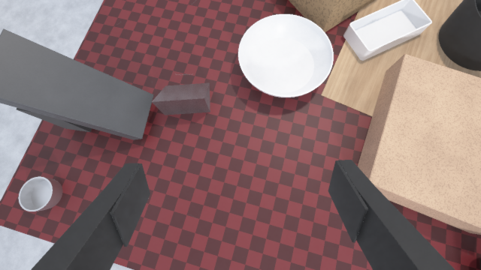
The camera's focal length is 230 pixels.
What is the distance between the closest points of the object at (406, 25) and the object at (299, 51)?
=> 4.3 cm
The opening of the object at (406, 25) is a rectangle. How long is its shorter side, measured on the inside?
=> 4.5 cm
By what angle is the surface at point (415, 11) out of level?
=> 90°
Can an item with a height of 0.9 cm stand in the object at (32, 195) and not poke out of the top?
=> yes
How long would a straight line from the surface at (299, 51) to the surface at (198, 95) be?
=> 15.3 cm
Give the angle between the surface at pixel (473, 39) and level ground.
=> 85°
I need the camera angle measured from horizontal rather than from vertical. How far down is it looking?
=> 75°
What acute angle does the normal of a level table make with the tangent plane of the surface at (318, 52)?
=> 39°
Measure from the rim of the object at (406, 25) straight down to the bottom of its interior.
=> 2.0 cm
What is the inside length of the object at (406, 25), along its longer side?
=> 9.5 cm
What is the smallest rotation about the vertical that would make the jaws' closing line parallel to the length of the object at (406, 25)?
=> 25°
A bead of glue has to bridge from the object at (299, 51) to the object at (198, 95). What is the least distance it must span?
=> 4.9 cm
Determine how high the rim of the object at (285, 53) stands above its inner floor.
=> 2.5 cm
